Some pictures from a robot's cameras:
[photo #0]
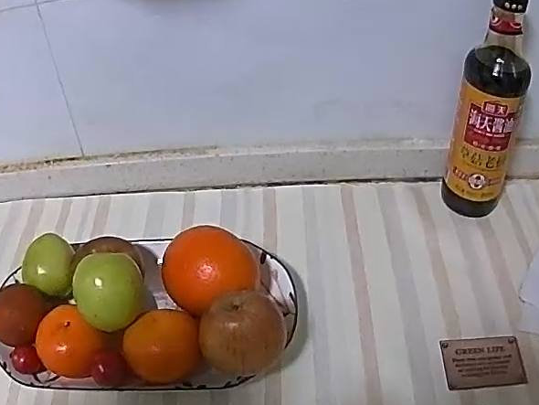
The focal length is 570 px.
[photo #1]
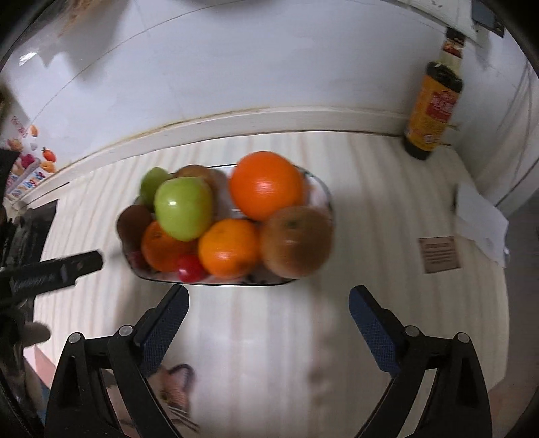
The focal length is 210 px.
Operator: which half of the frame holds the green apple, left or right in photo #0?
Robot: Left.
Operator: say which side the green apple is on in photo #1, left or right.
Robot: Left.
